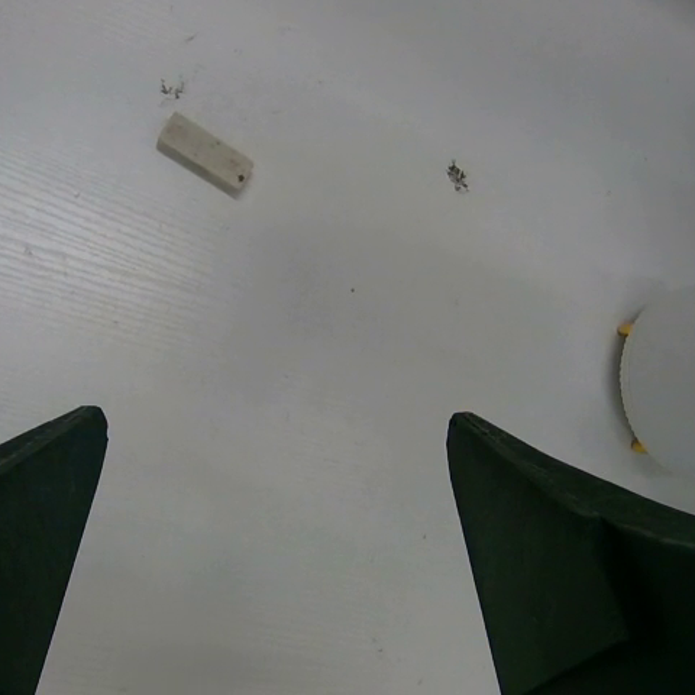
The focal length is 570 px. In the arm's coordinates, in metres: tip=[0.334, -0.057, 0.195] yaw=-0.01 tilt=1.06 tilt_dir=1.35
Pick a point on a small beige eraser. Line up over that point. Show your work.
Small beige eraser: pixel (194, 148)
Where the gripper would land: (171, 428)
Offset right in the image ≈ 0.004 m
Offset up in the image ≈ 0.160 m
Image right, in the arm's axes = (cos(yaw), sin(yaw)) = (cos(-0.01), sin(-0.01)) = (1.000, -0.010)
Image up, in the arm's axes = (-sin(yaw), cos(yaw)) = (0.010, 1.000)
Move = offset right × image right + offset up × image up = 0.004 × (1.000, -0.010) + 0.160 × (0.010, 1.000) = (0.006, 0.160) m
Goal = tip + move = (0.334, -0.057) + (0.006, 0.160) = (0.340, 0.103) m
Length of the move = √(0.006² + 0.160²) = 0.160 m
Already lined up (within 0.02 m)? 0.160 ≥ 0.02, so no
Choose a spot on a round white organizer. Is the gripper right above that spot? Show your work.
Round white organizer: pixel (678, 398)
Where the gripper would land: (171, 428)
Offset right in the image ≈ 0.312 m
Offset up in the image ≈ 0.020 m
Image right, in the arm's axes = (cos(yaw), sin(yaw)) = (cos(-0.01), sin(-0.01)) = (1.000, -0.010)
Image up, in the arm's axes = (-sin(yaw), cos(yaw)) = (0.010, 1.000)
Move = offset right × image right + offset up × image up = 0.312 × (1.000, -0.010) + 0.020 × (0.010, 1.000) = (0.312, 0.017) m
Goal = tip + move = (0.334, -0.057) + (0.312, 0.017) = (0.646, -0.040) m
Length of the move = √(0.312² + 0.017²) = 0.312 m
Lined up (within 0.02 m)? 0.312 ≥ 0.02, so no
